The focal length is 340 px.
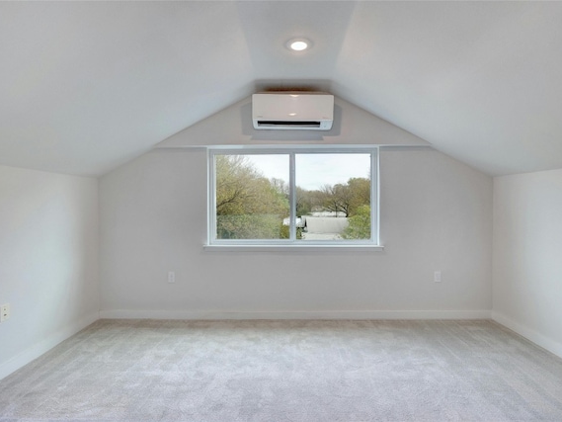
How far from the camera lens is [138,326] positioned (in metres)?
3.24

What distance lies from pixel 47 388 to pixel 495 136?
3.52 metres

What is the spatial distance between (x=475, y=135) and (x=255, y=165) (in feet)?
6.78

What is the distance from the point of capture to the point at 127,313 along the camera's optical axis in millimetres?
3482

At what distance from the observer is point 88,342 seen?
286 centimetres

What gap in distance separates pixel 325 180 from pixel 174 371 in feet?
7.44

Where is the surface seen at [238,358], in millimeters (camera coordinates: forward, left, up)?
(2537, 319, -1109)

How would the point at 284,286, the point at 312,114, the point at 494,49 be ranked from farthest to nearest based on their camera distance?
the point at 284,286 → the point at 312,114 → the point at 494,49

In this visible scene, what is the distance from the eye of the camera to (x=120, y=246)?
350 centimetres

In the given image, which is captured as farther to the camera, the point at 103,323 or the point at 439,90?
the point at 103,323

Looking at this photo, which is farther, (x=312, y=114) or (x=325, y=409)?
(x=312, y=114)

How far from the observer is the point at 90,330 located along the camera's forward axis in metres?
3.14

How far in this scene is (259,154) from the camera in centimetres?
361

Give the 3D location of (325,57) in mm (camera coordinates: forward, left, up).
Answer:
(2413, -321, 1101)

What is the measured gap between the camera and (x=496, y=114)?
2207 mm

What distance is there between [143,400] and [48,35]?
6.46 feet

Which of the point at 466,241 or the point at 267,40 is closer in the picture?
the point at 267,40

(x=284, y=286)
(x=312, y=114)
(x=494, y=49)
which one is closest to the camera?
(x=494, y=49)

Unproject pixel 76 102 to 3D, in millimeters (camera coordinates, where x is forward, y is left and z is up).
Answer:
(2070, 1245, 662)

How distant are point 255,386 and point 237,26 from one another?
222cm

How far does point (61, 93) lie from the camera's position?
1.92 meters

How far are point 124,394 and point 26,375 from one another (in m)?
0.82

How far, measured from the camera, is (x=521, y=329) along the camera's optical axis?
116 inches
